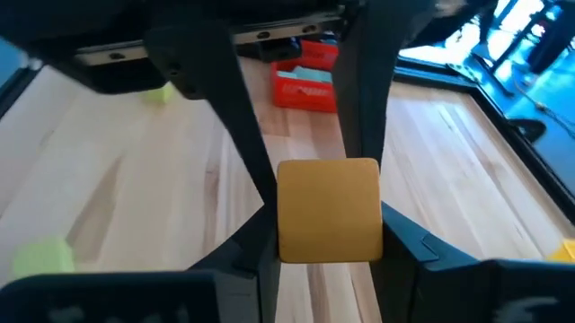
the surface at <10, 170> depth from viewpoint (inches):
10.7
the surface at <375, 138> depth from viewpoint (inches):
4.8
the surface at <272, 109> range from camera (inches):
16.6
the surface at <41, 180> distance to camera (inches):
10.7
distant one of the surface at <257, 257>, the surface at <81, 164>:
surface at <81, 164>
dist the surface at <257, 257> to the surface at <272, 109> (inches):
14.5
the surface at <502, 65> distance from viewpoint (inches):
122.2
